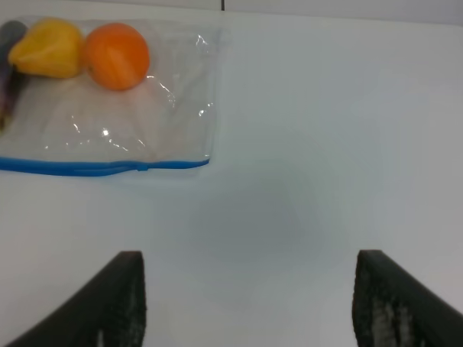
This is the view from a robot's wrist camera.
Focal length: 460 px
| required lateral move for the bag near (x=118, y=121) | left |
| the bag near (x=118, y=121) axial distance ahead of gripper (inches) | 15.8 |
